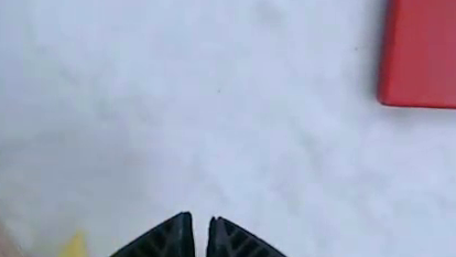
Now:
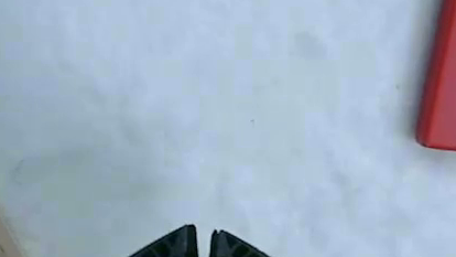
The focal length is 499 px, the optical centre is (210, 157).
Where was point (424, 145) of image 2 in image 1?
[384, 103]
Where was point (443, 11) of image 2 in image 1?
out of view
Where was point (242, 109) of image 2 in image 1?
[211, 81]
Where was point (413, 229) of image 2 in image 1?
[382, 187]
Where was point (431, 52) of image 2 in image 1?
[385, 13]
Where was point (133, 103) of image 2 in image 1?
[107, 82]
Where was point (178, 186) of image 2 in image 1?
[156, 160]
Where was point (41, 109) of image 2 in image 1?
[20, 94]
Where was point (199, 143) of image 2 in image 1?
[173, 117]
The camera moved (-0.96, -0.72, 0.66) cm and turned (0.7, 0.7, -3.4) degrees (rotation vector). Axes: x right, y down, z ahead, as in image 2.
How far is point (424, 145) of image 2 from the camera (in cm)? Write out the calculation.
Match in image 1: (384, 103)
Lens distortion: small
Corrected for the turn = (384, 103) rotated by (-0.7, -0.7, 3.4) degrees = (380, 120)
Parallax in x = 380 - 424 = -44 px
Pixels from centre = 380 - 210 = 170 px
Depth = (focal length * move right - pixels from centre * move ahead) / parallax = (499 * (-0.96) - 170 * 0.66) / (-44) = (-479.04 - 112.2) / (-44) = -591.24 / (-44) = 13.4 cm
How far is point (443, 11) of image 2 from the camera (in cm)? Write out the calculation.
Match in image 1: out of view, so can't triangulate
Depth by eye: about 12.6 cm
